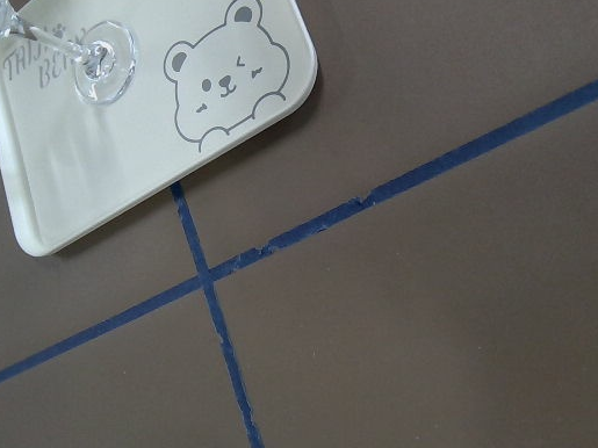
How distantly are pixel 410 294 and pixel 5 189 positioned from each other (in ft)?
1.223

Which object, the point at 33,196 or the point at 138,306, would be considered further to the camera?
the point at 33,196

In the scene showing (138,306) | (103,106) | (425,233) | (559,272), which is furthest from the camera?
(103,106)

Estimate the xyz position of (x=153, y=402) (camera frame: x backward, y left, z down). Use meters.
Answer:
(-0.405, 0.110, 0.135)

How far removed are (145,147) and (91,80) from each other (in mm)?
86

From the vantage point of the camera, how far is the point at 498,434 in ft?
0.967

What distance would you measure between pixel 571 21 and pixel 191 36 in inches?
10.30

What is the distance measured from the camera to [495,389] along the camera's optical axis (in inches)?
11.71

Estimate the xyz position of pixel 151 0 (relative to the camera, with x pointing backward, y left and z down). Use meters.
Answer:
(-0.432, 0.118, -0.178)

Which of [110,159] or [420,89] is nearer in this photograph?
[420,89]

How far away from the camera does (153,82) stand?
42.5cm

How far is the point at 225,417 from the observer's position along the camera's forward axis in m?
0.376

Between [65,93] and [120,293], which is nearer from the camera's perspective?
[120,293]

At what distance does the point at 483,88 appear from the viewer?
311 mm

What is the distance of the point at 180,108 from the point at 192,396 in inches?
8.46

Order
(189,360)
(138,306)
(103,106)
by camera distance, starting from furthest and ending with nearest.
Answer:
(103,106)
(138,306)
(189,360)

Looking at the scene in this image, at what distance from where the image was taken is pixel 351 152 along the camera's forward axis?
0.347 meters

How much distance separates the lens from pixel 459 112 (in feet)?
1.040

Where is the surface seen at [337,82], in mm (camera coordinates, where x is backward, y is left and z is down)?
(-354, -25, -93)

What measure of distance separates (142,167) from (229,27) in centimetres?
12.6

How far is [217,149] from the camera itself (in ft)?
1.256

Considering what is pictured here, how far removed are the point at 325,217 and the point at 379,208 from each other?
1.45 inches

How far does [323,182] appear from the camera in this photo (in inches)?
13.93
